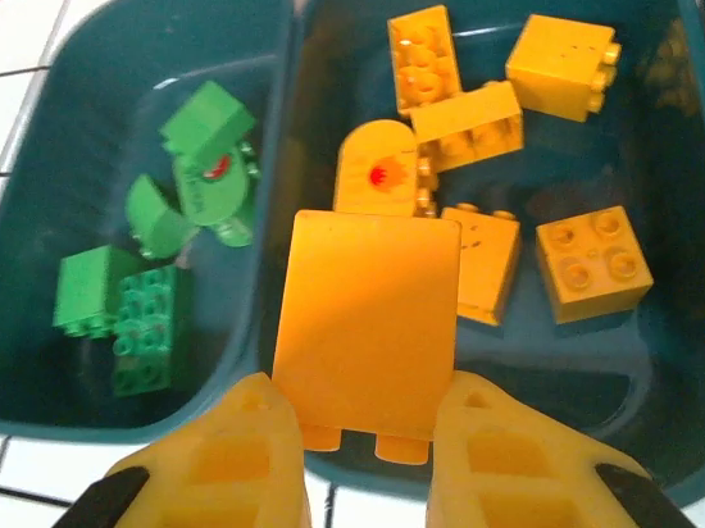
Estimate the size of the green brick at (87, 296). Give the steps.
True span ≈ 5.0 cm
Opposite edges: (69, 335), (110, 247)
Span in the image = √((110 − 69)² + (335 − 247)²) = 97 px
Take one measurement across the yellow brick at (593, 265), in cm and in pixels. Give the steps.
True span ≈ 4.0 cm
Opposite edges: (581, 216), (606, 313)
Span in the image = √((606 − 581)² + (313 − 216)²) = 100 px
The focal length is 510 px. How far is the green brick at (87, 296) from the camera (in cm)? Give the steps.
Depth = focal length × true span / span in the image = 510 × 5.0 / 97 = 26.3 cm
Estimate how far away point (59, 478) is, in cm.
26.5
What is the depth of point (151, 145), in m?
0.332
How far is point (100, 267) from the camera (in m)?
0.265
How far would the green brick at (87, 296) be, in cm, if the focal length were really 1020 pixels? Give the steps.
Depth = focal length × true span / span in the image = 1020 × 5.0 / 97 = 52.6 cm
